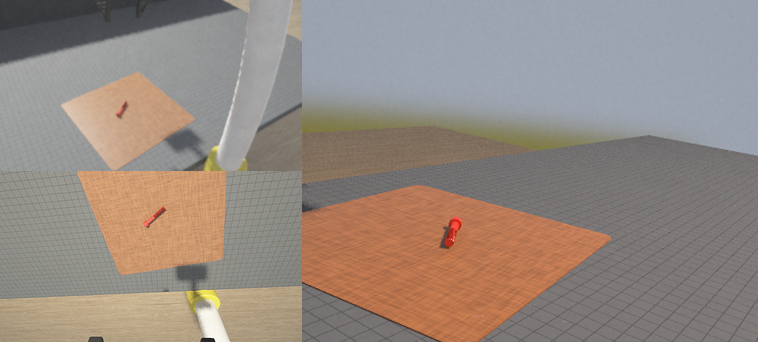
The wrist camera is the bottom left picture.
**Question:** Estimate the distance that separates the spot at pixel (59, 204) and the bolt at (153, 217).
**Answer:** 201 mm

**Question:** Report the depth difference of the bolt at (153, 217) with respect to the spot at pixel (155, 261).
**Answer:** -74 mm

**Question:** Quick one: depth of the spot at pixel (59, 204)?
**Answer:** 322 mm

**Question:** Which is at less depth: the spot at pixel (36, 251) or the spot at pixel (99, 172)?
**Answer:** The spot at pixel (99, 172)

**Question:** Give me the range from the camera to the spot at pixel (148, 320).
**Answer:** 1890 mm

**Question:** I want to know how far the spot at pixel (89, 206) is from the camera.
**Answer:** 323 mm

